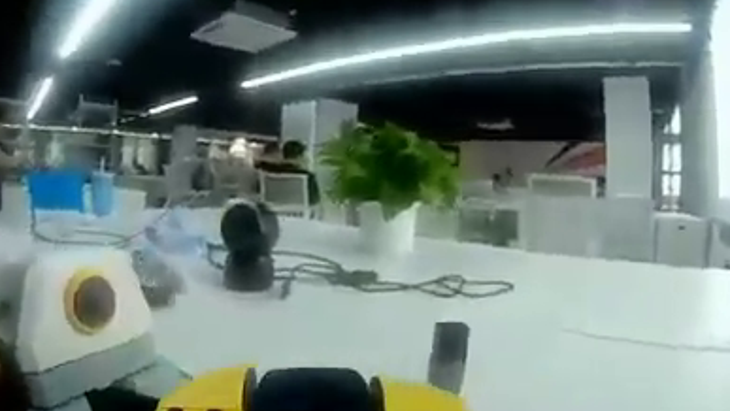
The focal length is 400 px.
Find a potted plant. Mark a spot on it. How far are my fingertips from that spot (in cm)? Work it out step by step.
Where the fingertips would meet: pixel (362, 347), depth ≈ 12.8 cm
Potted plant: pixel (389, 170), depth ≈ 87.8 cm
Forward = object depth − fingertip depth = 87.8 − 12.8 = 75.0 cm
Right of the fingertips ≈ 12.1 cm
Down from the fingertips ≈ -8.4 cm
Total distance = √(forward² + right² + down²) = √(75.0² + 12.1² + (-8.4)²) = 76.4 cm
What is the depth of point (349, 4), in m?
3.38
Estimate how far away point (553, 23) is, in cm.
303.9
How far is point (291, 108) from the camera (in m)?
4.89
